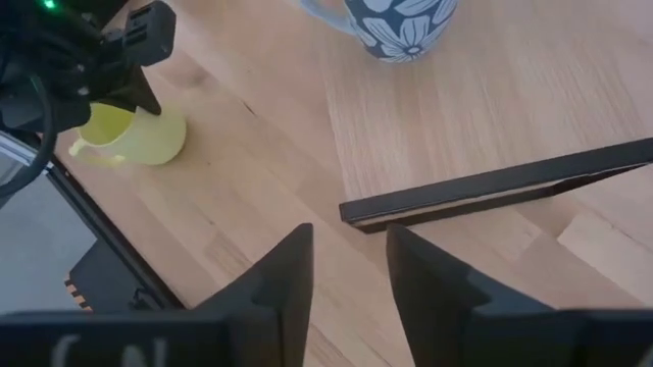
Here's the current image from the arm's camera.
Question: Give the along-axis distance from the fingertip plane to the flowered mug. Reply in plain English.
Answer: Roughly 4.7 in.

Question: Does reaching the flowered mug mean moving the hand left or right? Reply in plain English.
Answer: Going by the photo, right.

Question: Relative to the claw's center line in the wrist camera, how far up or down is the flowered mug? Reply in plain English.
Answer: Target offset 2.9 in up.

